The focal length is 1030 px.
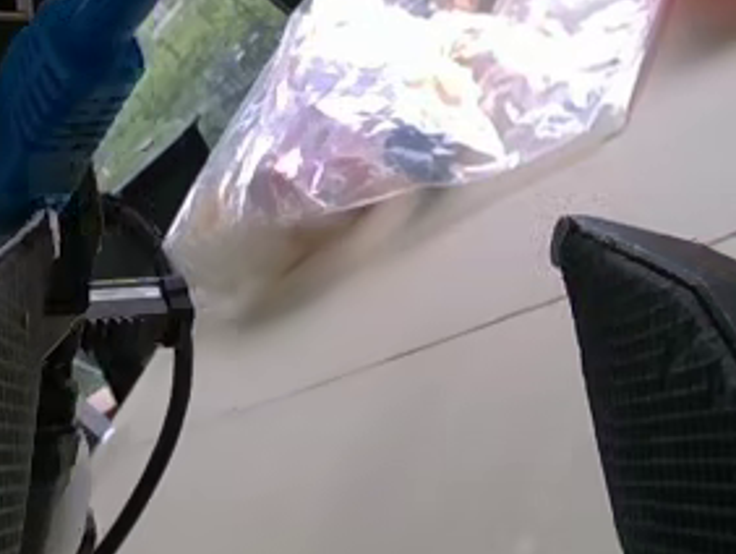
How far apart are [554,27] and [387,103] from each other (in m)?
0.094

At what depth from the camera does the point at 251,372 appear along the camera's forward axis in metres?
0.575

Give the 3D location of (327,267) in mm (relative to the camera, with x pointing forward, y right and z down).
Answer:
(582, -24, -6)

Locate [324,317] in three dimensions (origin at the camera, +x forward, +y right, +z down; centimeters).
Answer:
(54.5, -2.4, 2.1)

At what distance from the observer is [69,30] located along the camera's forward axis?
8.3cm

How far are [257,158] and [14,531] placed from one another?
20.99 inches

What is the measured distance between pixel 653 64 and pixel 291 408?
0.229m

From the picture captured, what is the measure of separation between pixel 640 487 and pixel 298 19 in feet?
2.017

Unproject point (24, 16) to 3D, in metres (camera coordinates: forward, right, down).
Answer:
(0.129, -0.045, -0.034)

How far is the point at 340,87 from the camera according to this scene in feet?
1.933

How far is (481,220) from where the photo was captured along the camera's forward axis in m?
0.480

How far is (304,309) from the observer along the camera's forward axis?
1.865ft

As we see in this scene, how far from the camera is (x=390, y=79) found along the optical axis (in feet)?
1.844

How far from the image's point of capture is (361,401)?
0.458 m

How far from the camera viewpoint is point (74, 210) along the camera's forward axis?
0.112 meters

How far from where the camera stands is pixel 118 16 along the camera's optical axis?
0.082 m

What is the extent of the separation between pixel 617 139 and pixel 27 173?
1.213 feet
